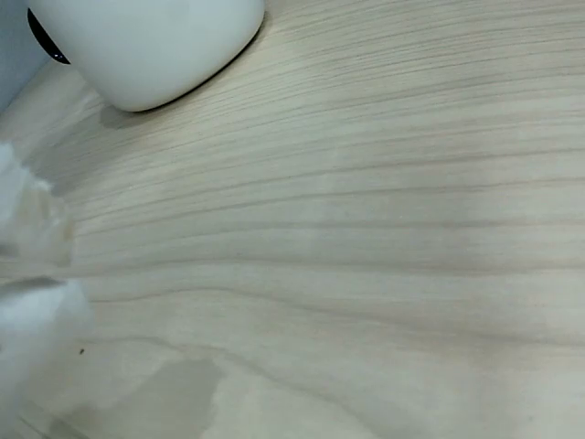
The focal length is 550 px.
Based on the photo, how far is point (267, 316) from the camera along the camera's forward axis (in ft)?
0.330

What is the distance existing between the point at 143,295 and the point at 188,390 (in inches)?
1.37

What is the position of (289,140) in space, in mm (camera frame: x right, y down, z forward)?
(-7, -23, 138)

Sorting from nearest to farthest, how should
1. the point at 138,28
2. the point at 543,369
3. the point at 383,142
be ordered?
the point at 543,369, the point at 383,142, the point at 138,28

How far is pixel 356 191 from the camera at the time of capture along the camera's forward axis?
11.3 centimetres

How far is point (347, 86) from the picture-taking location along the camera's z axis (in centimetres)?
14.4

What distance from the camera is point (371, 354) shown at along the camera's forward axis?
3.33 inches

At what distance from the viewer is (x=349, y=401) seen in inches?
3.16

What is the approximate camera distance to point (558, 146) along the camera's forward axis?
94 millimetres

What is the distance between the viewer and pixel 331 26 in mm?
177

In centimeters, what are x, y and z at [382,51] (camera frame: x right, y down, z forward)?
(1.9, -5.2, 14.9)

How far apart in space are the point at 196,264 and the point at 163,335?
0.019 m

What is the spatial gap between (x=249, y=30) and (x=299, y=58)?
35 mm

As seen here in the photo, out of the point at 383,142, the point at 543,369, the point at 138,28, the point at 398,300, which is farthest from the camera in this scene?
the point at 138,28

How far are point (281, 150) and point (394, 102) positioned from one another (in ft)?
0.102

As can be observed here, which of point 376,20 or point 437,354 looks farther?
point 376,20

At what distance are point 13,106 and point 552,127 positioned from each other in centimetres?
49.7

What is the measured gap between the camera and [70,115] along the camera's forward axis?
0.271 metres

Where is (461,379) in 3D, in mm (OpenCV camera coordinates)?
(21, 21, 74)

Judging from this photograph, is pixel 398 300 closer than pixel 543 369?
No

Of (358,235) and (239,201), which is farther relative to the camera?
(239,201)

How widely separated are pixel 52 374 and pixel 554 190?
12.3 cm

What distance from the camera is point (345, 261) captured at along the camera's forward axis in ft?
0.331
